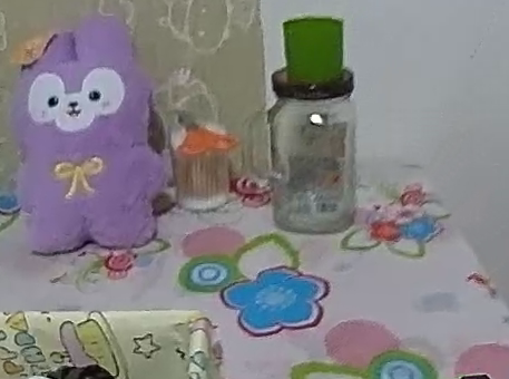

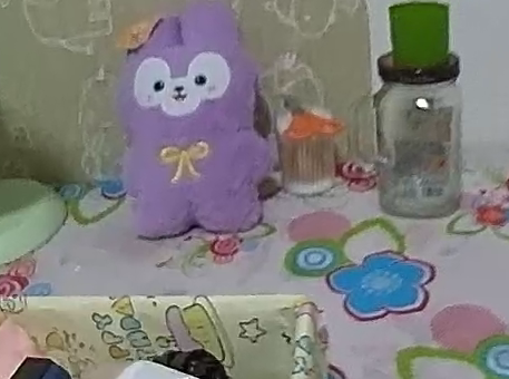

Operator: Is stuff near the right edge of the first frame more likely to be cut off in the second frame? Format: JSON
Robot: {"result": "yes"}
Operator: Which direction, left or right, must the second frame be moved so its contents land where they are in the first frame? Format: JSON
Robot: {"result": "left"}
